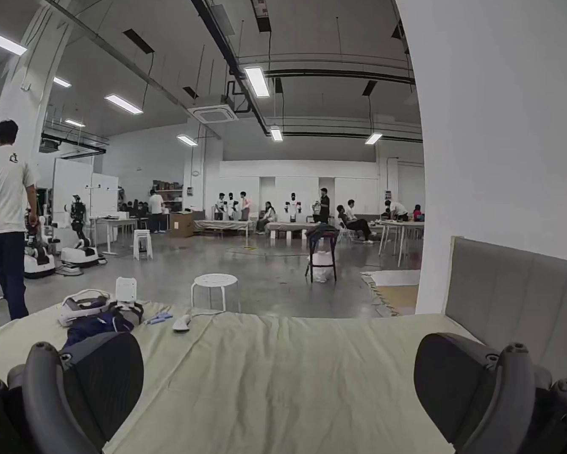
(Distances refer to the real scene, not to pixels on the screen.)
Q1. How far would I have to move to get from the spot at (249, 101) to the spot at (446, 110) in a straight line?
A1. 5.31 m

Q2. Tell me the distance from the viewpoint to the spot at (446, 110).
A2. 1.07 m

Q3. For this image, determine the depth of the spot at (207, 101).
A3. 5.10 m

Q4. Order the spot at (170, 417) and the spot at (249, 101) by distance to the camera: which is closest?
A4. the spot at (170, 417)

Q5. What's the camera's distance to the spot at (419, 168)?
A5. 8.53 m

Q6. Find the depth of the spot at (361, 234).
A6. 7.42 m

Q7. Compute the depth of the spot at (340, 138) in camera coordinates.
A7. 8.67 m

